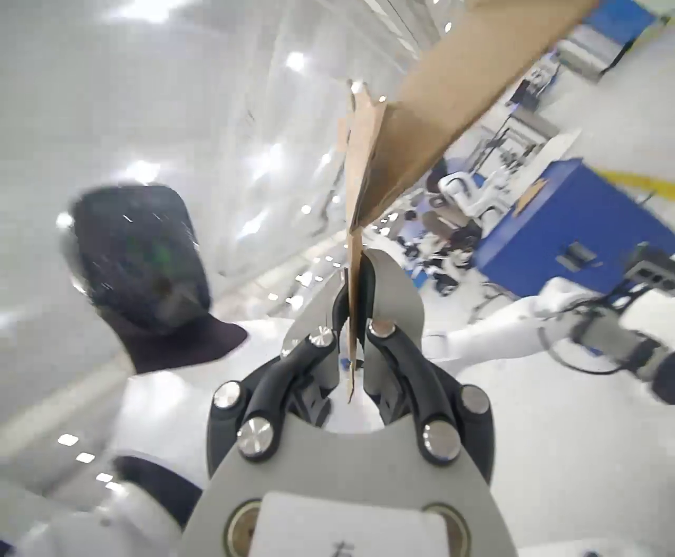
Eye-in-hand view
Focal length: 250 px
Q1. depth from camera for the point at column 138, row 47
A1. 239.1 cm

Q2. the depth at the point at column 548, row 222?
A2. 110.4 cm

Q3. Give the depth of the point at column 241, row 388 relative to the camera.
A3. 7.4 cm

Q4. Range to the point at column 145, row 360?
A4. 33.6 cm

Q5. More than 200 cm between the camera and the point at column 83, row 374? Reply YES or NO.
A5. YES

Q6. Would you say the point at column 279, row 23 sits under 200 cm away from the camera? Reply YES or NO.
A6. NO

